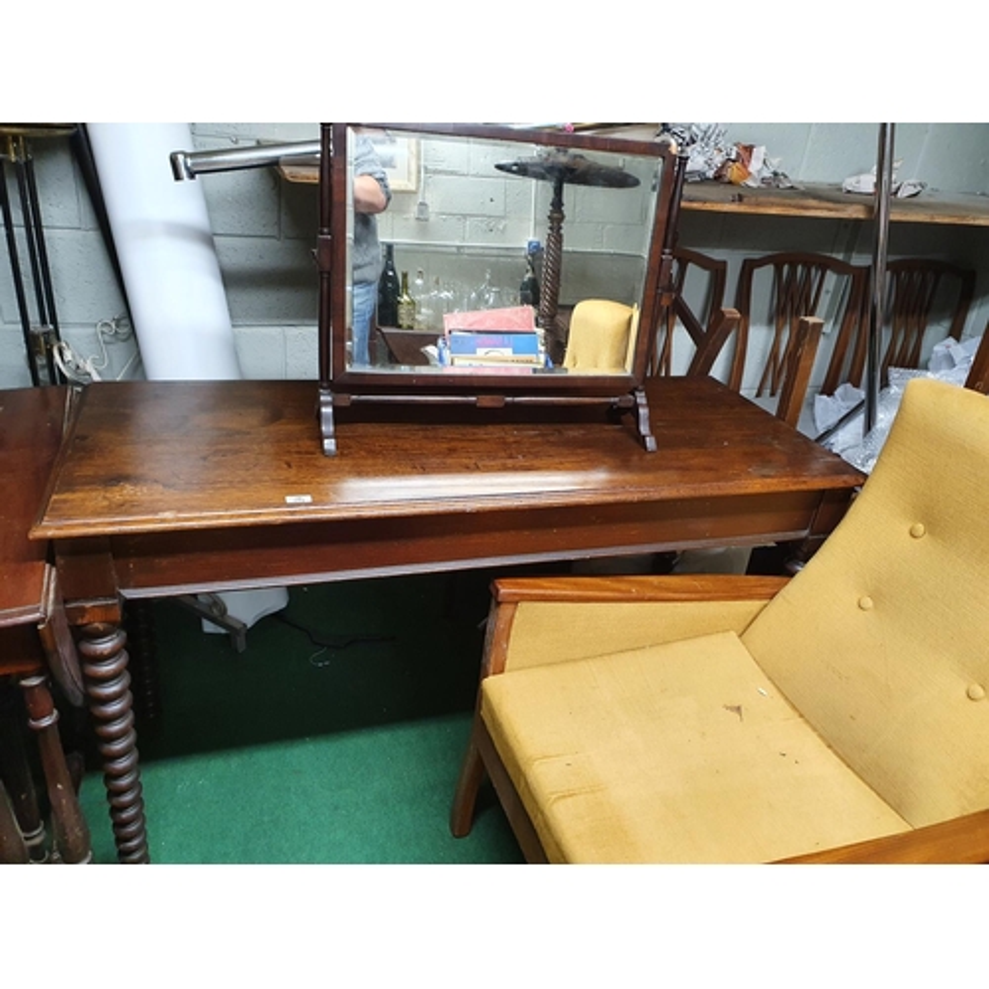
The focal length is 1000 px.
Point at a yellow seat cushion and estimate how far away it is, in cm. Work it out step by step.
Location: (671, 760)
Opposite edges: (481, 717), (908, 827)
Apparent size = √((908 - 481)² + (827 - 717)²) = 441 px
True size ≈ 61.6 cm
Distance from the camera = focal length × true size / apparent size = 1000 × 61.6 / 441 = 139.7 cm
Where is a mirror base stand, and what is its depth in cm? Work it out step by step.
Location: (491, 402)
Opposite edges: (317, 414), (645, 414)
Apparent size = 645 - 317 = 328 px
True size ≈ 52.3 cm
Distance from the camera = focal length × true size / apparent size = 1000 × 52.3 / 328 = 159.5 cm
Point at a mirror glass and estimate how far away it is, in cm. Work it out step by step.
Location: (493, 254)
Opposite edges: (351, 250), (647, 258)
Apparent size = √((647 - 351)² + (258 - 250)²) = 296 px
True size ≈ 44.3 cm
Distance from the camera = focal length × true size / apparent size = 1000 × 44.3 / 296 = 149.7 cm
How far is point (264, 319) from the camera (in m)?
2.231
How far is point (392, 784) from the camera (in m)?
1.780
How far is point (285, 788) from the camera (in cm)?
175.5
